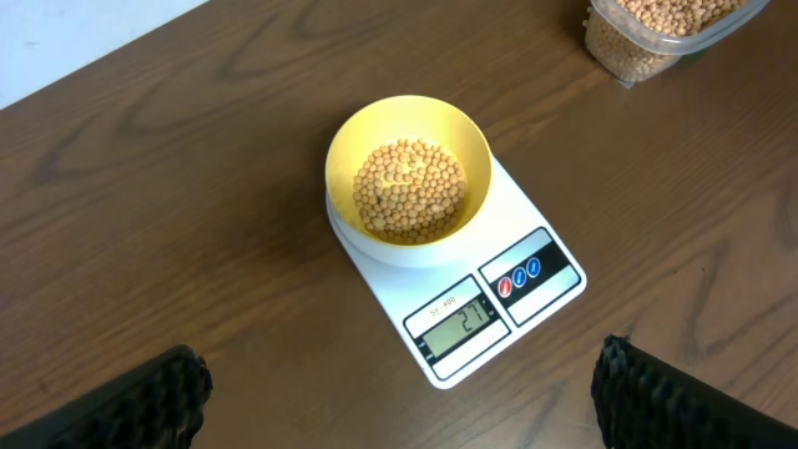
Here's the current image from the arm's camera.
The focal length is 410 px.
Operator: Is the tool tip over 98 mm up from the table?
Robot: Yep.
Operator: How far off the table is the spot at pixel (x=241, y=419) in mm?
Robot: About 0 mm.
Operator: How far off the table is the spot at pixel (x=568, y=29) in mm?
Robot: About 0 mm.
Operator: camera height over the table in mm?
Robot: About 344 mm.
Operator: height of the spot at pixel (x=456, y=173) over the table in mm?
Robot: About 50 mm.
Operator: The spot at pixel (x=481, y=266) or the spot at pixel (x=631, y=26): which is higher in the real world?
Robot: The spot at pixel (x=631, y=26).
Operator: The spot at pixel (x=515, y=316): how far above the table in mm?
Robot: About 16 mm.
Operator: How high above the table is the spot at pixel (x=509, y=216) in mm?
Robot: About 23 mm.
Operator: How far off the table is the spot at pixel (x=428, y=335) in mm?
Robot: About 18 mm.
